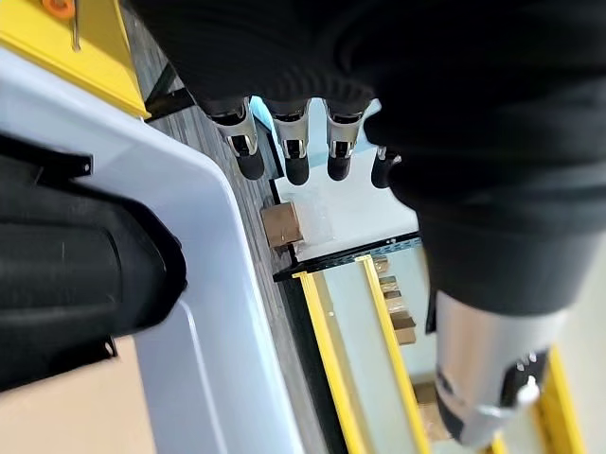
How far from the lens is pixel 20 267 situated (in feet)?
0.502

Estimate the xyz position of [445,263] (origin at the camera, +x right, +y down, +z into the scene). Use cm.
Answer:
(2.9, 0.4, 6.4)

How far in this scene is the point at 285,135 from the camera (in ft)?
0.518

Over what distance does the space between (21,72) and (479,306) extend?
0.203 metres

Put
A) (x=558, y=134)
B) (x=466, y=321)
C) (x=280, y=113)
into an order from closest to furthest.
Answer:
(x=558, y=134) < (x=466, y=321) < (x=280, y=113)

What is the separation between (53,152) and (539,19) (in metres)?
0.224

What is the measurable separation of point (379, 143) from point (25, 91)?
17.3cm

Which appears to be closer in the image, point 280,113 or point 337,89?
point 337,89

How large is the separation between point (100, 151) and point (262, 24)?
0.596 ft

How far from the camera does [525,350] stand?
0.206 ft

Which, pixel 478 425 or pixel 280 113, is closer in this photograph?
pixel 478 425

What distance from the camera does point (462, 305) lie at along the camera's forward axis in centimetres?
6.5

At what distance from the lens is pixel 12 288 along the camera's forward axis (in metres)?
0.148

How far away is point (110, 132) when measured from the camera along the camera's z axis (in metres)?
0.184

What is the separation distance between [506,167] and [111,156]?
0.225 metres

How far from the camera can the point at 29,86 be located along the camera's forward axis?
0.138m

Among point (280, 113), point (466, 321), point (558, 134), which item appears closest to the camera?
point (558, 134)

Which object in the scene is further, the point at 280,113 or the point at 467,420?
the point at 280,113

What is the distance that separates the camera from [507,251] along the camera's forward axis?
54 mm

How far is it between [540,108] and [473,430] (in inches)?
3.08

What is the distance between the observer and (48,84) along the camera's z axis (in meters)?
0.144

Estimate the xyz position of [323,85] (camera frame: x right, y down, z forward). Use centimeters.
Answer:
(0.3, -4.0, 7.5)

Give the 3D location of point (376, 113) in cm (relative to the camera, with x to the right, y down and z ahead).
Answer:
(1.4, -2.8, 6.3)
